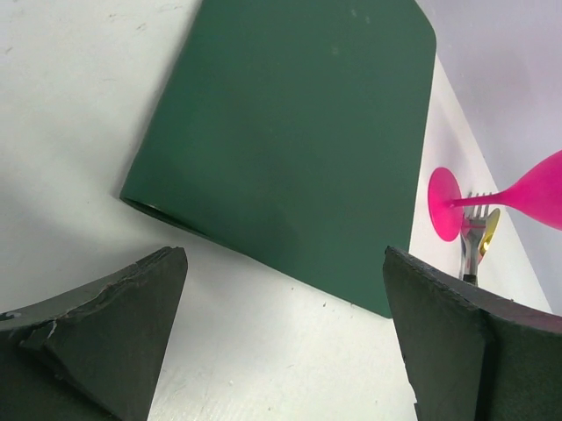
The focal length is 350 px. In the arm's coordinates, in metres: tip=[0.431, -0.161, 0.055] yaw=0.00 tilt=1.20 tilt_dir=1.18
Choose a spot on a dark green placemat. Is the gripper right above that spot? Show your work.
Dark green placemat: at (279, 153)
Where the gripper would land: (231, 257)
Gap right in the image ≈ 0.026 m
Gap up in the image ≈ 0.060 m
Image right, in the arm's axes = (cos(yaw), sin(yaw)) = (cos(0.00), sin(0.00)) = (1.000, 0.000)
Image up, in the arm's axes = (-sin(yaw), cos(yaw)) = (0.000, 1.000)
Move = gap right × image right + gap up × image up = 0.026 × (1.000, 0.000) + 0.060 × (0.000, 1.000) = (0.026, 0.060) m
Target = tip + move = (0.431, -0.161) + (0.026, 0.060) = (0.457, -0.101) m
Distance to move = √(0.026² + 0.060²) = 0.065 m
Lined up (within 0.02 m)? 0.065 ≥ 0.02, so no
